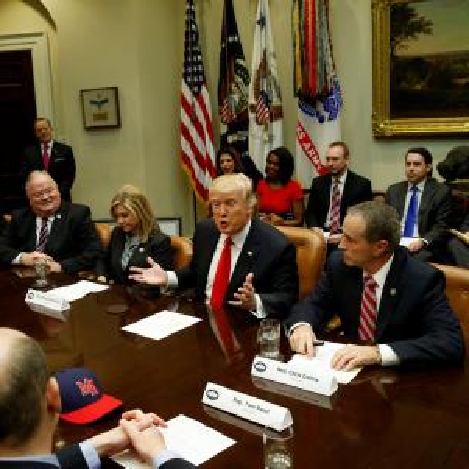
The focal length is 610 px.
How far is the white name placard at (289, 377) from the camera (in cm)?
182.2
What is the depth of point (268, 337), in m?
2.012
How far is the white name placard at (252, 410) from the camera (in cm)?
165.3
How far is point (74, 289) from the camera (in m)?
3.006
